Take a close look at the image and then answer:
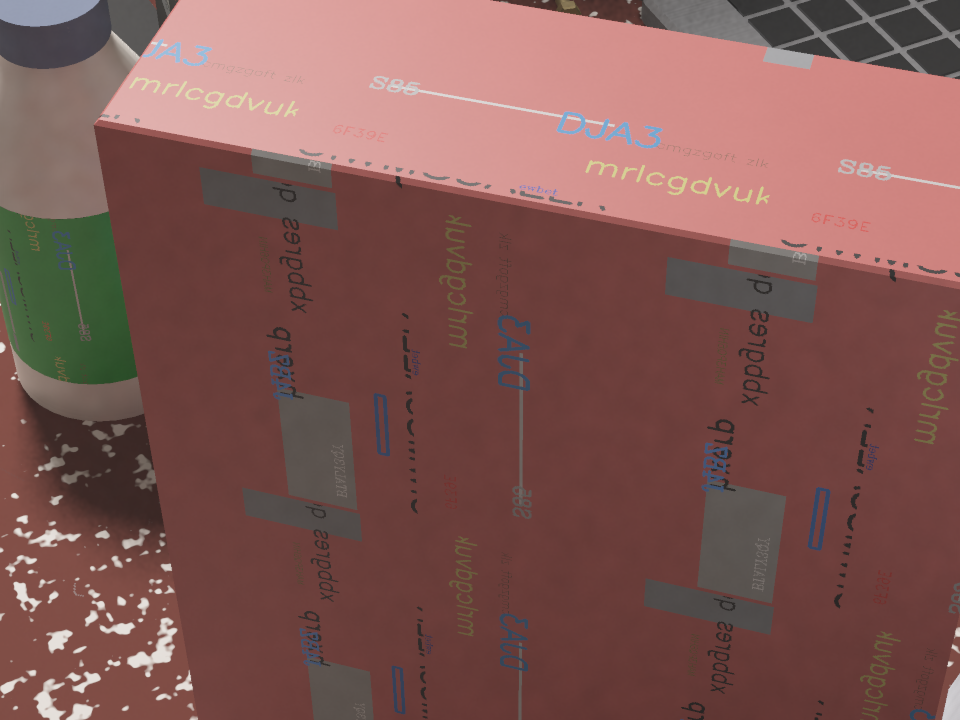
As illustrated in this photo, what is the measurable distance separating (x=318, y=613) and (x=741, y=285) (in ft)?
0.465

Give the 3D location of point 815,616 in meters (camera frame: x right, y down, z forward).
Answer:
(0.063, 0.048, 0.405)

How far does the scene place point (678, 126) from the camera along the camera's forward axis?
36.9 centimetres

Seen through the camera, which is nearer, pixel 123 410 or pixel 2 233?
pixel 2 233

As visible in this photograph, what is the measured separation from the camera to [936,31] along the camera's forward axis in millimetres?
713

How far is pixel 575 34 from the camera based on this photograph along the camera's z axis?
38.8cm

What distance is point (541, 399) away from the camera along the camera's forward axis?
38.6 cm

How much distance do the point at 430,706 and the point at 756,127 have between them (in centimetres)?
16.0

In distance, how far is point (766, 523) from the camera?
1.284ft

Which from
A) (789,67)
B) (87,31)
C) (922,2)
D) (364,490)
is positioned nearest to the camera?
(789,67)

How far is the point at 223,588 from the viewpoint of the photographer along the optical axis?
456 millimetres

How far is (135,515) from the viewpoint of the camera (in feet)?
1.913

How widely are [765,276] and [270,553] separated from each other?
13.9 cm

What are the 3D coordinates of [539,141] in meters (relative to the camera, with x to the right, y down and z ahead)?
(0.010, -0.037, 0.366)

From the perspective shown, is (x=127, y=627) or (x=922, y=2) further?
(x=922, y=2)

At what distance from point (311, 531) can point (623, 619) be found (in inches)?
2.57

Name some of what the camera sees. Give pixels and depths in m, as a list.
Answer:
- bottle (62, 209): 0.552 m

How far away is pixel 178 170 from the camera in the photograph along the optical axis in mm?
374
